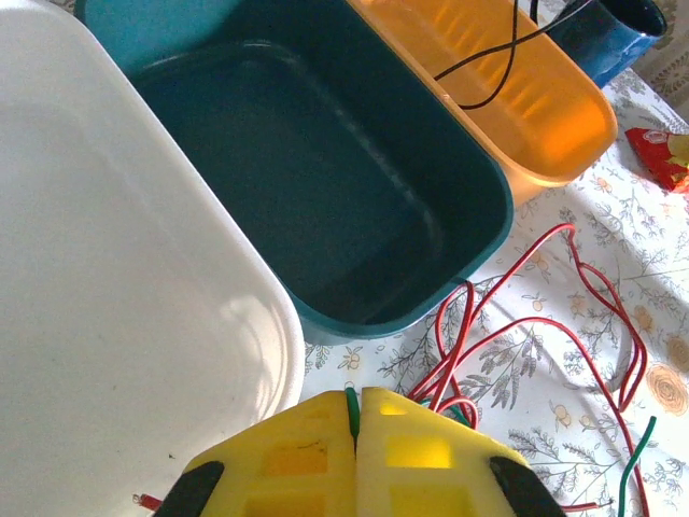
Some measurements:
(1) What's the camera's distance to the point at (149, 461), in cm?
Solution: About 18.6 centimeters.
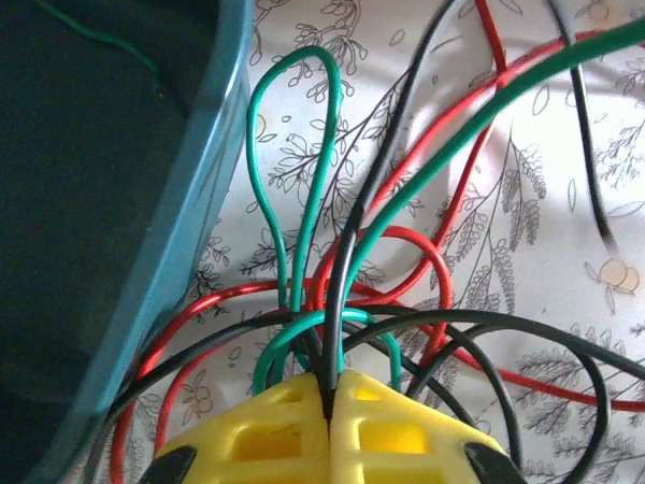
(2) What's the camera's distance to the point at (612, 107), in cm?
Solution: About 14.2 centimeters.
